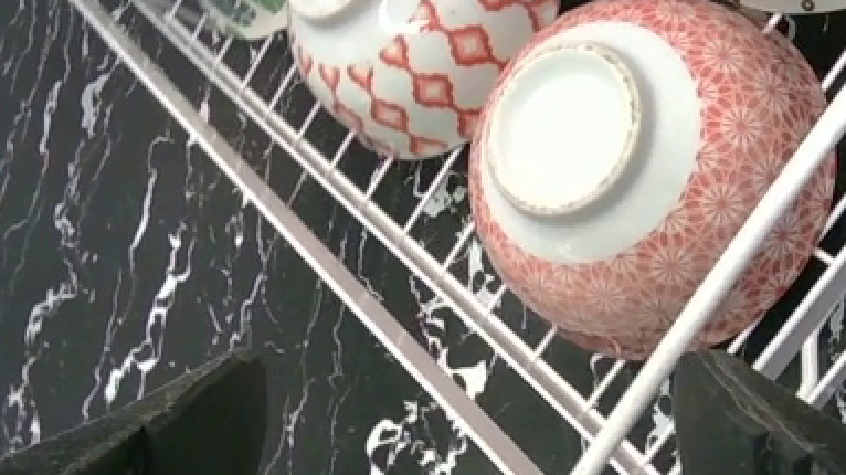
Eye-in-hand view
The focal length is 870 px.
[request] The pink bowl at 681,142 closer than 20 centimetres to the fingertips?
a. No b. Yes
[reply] b
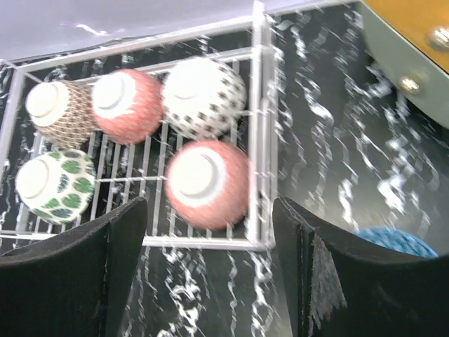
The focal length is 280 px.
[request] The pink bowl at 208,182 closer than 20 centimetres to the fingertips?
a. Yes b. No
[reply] a
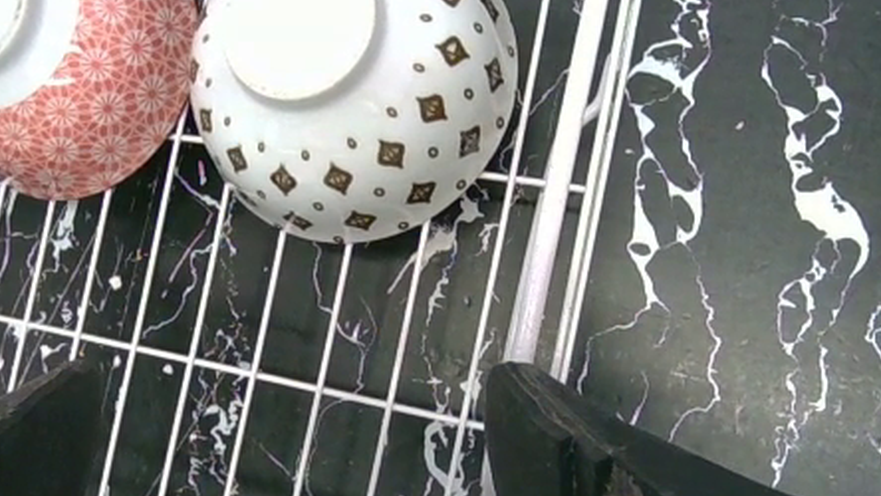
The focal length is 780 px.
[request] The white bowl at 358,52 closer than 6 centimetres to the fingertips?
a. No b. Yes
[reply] a
